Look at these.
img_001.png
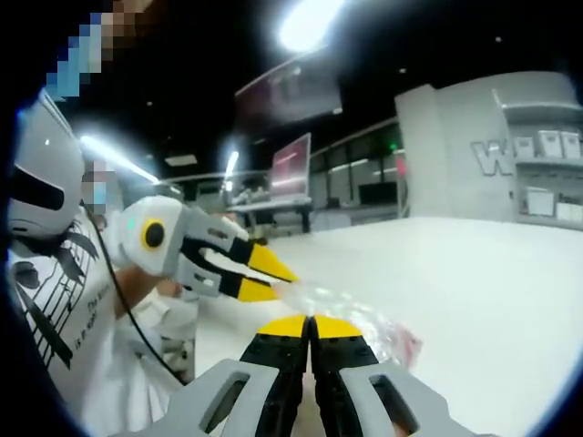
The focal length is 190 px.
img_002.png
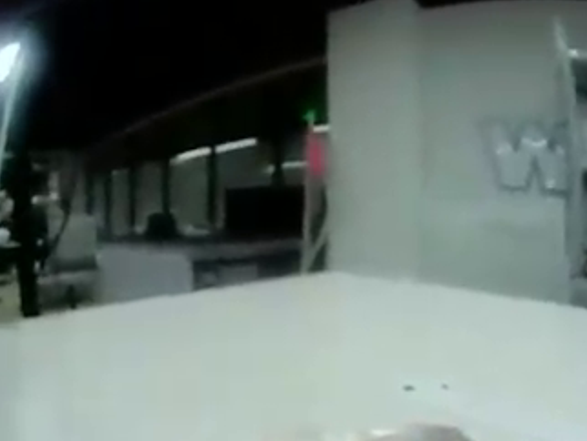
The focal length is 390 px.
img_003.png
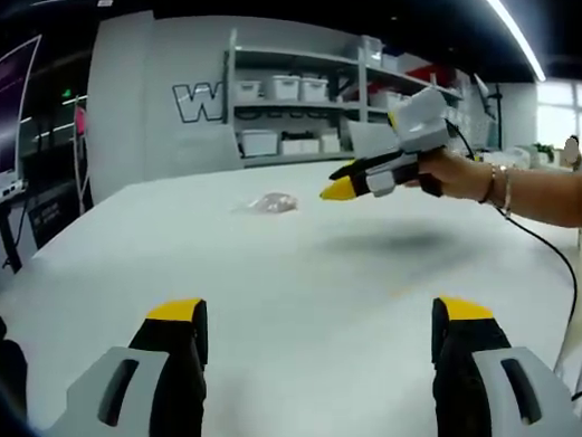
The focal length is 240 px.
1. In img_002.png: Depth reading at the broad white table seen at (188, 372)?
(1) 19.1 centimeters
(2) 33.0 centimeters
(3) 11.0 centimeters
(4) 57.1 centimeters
2
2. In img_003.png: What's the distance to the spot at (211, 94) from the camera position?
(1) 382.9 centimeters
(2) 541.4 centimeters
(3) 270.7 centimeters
3
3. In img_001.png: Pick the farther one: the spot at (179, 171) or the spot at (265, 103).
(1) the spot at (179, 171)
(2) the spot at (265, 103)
1
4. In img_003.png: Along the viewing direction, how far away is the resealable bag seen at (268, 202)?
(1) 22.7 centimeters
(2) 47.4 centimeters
2
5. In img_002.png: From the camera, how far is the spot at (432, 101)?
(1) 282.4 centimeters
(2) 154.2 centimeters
1
